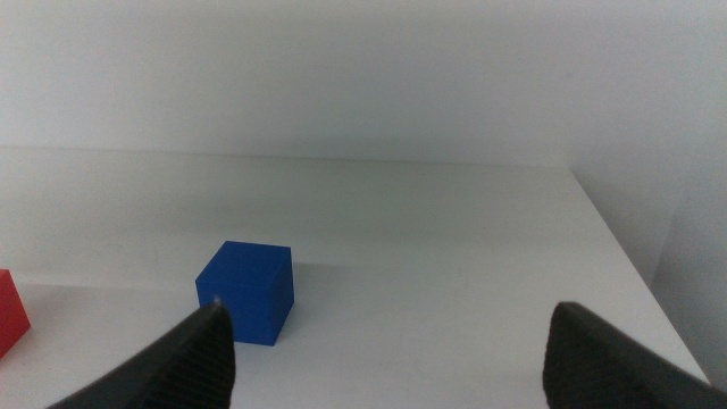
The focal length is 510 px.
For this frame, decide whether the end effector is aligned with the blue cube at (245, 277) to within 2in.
no
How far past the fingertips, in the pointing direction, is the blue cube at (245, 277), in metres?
Estimated 0.205m.
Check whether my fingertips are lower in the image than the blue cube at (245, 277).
Yes.
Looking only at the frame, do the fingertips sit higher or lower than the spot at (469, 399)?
The fingertips are higher in the frame.
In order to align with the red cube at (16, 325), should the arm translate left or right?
Left, as far as I can tell.
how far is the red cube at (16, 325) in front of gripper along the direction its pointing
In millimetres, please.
About 200mm, forward only.
